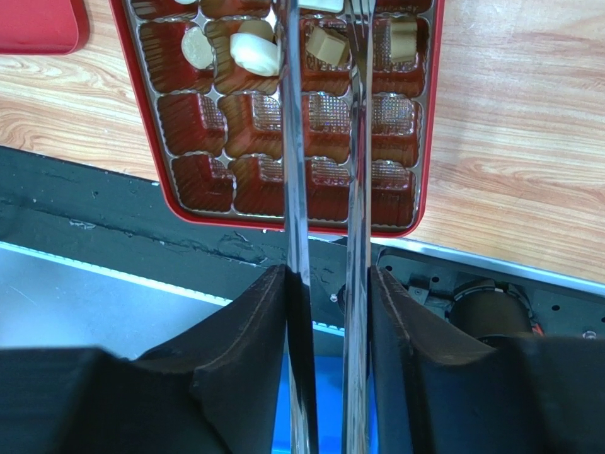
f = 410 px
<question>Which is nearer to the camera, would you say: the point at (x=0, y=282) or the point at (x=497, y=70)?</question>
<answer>the point at (x=497, y=70)</answer>
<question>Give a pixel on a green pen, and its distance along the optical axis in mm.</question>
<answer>This photo doesn't show any green pen.</answer>
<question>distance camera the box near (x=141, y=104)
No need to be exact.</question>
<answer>around 265 millimeters</answer>
